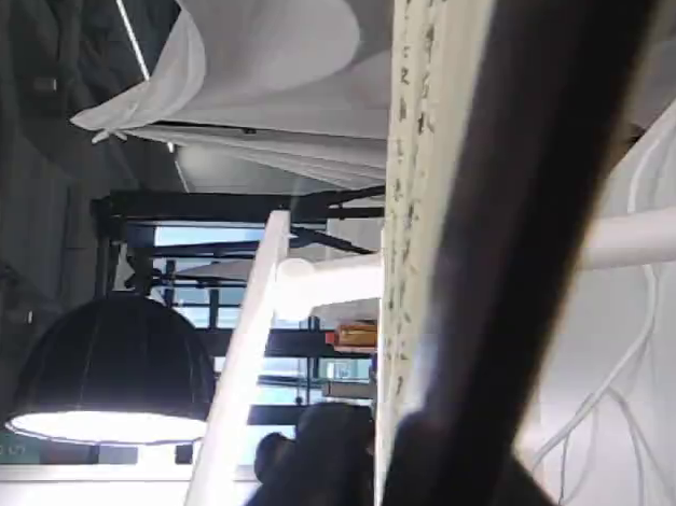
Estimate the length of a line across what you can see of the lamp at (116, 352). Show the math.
Real size ≈ 58.9 cm
Edge pixels: (105, 444), (124, 293)
Size in the image = sqrt((124 - 105)^2 + (444 - 293)^2) = 152 px
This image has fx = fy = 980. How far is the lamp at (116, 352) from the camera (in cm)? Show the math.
Depth = focal length * real size / size in the image = 980 * 58.9 / 152 = 379.8 cm
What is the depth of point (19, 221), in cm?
573.8
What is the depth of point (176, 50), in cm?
242.7
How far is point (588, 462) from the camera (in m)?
1.039
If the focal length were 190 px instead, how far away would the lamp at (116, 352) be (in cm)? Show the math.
Depth = focal length * real size / size in the image = 190 * 58.9 / 152 = 73.6 cm
